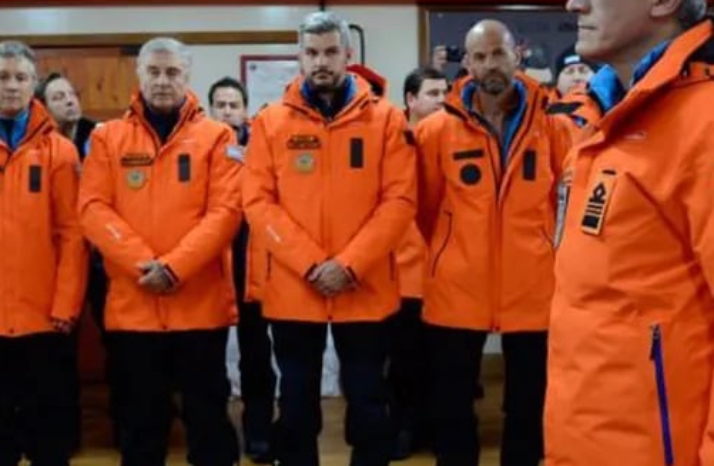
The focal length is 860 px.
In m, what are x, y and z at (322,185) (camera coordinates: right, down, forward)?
(-0.12, -0.17, 3.01)

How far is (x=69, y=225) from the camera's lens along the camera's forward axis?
3.22 meters

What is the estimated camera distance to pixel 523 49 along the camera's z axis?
6.40m

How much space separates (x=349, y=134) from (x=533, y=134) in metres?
0.66

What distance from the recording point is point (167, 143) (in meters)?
3.16

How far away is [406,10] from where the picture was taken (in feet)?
20.5

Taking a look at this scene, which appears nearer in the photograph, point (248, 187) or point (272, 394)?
point (248, 187)

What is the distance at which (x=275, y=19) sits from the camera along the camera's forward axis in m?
6.12

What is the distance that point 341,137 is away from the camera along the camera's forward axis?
3.01 metres

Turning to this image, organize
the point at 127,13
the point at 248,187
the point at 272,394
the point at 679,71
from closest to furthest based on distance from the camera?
the point at 679,71 → the point at 248,187 → the point at 272,394 → the point at 127,13

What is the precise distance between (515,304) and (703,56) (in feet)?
5.72

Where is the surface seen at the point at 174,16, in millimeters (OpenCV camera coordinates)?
(-1312, -1559, 5995)

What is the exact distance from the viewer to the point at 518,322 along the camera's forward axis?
10.0 ft

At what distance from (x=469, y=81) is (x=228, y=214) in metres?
1.00

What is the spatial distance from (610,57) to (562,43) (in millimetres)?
5189

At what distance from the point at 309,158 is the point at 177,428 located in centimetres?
229

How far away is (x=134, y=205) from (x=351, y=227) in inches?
32.4

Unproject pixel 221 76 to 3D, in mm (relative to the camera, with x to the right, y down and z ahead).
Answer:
(-981, -1135, 6080)

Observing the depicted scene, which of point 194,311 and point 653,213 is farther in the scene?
point 194,311

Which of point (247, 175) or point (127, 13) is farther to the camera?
point (127, 13)

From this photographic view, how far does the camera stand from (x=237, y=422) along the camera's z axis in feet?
16.0

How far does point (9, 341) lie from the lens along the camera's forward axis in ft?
10.4

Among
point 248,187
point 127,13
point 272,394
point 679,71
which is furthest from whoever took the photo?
point 127,13
